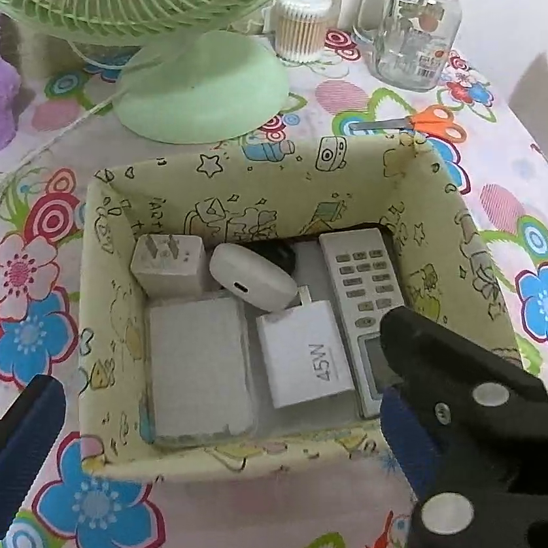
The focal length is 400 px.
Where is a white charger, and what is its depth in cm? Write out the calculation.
Position in the image: (305, 358)
Edges: (262, 354), (340, 335)
Apparent size = sqrt((340 - 262)**2 + (354 - 335)**2) = 80 px
True size ~ 4.5 cm
Distance from the camera = focal length * true size / apparent size = 400 * 4.5 / 80 = 22.5 cm
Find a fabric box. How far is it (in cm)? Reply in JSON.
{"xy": [330, 184], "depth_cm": 22.2}
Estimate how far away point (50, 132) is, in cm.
35.7
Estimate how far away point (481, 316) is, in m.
0.167
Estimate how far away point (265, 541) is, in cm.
19.7
